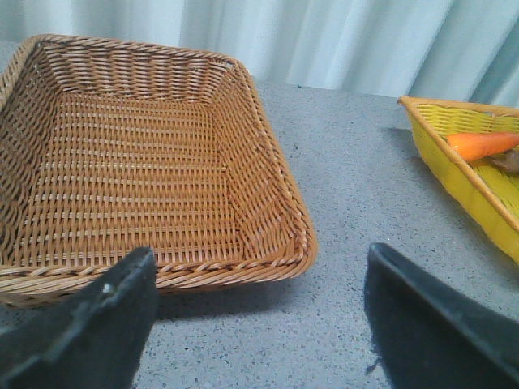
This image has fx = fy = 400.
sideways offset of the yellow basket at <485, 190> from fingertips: Right: 22 centimeters.
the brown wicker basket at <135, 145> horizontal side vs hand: Left.
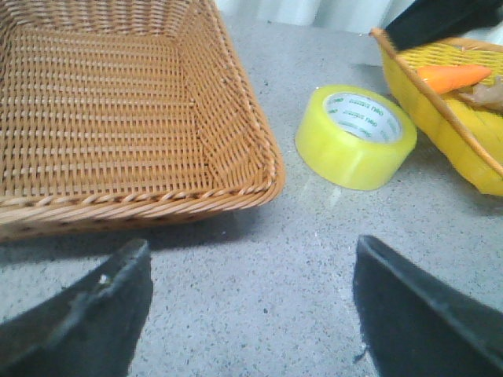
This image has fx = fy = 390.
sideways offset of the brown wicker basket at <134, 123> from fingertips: Left: 10 centimeters.
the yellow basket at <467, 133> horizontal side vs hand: Right.
